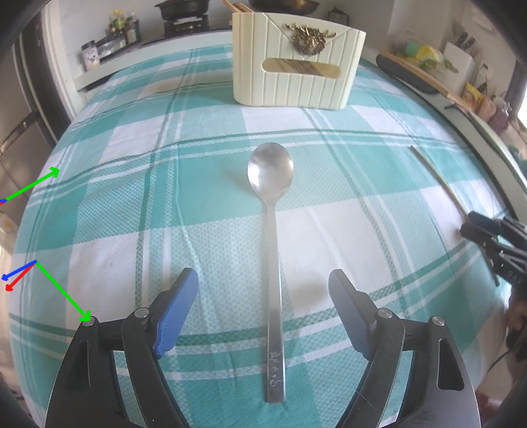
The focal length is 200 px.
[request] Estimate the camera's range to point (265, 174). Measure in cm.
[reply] 15.1cm
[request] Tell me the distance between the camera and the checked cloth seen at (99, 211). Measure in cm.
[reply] 14.1cm
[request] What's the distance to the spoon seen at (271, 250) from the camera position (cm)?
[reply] 13.3cm
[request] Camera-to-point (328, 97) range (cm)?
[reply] 22.6cm
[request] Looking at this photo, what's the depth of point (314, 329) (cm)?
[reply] 10.6cm
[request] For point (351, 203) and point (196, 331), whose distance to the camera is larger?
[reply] point (351, 203)
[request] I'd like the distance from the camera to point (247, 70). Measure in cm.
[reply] 19.1cm
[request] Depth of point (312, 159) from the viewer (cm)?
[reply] 18.3cm
